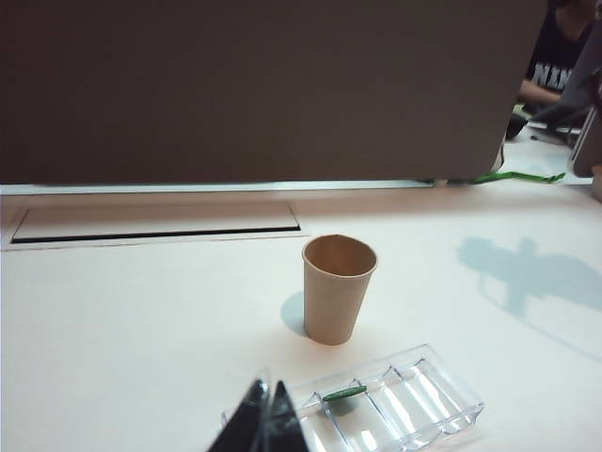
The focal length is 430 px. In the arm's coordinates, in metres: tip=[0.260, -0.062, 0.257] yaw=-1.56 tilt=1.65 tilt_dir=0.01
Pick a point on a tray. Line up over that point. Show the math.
Tray: pixel (394, 405)
Where the gripper would land: below the picture
Gap right in the picture ≈ 0.094 m
Gap up in the picture ≈ 0.205 m
Picture right, in the arm's axes = (cos(yaw), sin(yaw)) = (cos(-1.56), sin(-1.56)) = (0.011, -1.000)
Picture up, in the arm's axes = (-sin(yaw), cos(yaw)) = (1.000, 0.011)
Move = gap right · picture right + gap up · picture up = 0.094 · (0.011, -1.000) + 0.205 · (1.000, 0.011) = (0.206, -0.092) m
Goal = tip + move = (0.260, -0.062) + (0.206, -0.092) = (0.466, -0.154) m
Length of the move = √(0.206² + (-0.092)²) = 0.226 m
Lined up before moving (within 0.02 m)? 0.226 ≥ 0.02, so no
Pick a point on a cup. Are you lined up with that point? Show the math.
Cup: pixel (339, 286)
Where the gripper would land: below the picture
Gap right in the picture ≈ 0.042 m
Gap up in the picture ≈ 0.256 m
Picture right, in the arm's axes = (cos(yaw), sin(yaw)) = (cos(-1.56), sin(-1.56)) = (0.011, -1.000)
Picture up, in the arm's axes = (-sin(yaw), cos(yaw)) = (1.000, 0.011)
Move = gap right · picture right + gap up · picture up = 0.042 · (0.011, -1.000) + 0.256 · (1.000, 0.011) = (0.256, -0.039) m
Goal = tip + move = (0.260, -0.062) + (0.256, -0.039) = (0.516, -0.101) m
Length of the move = √(0.256² + (-0.039)²) = 0.259 m
Lined up (within 0.02 m)? 0.259 ≥ 0.02, so no
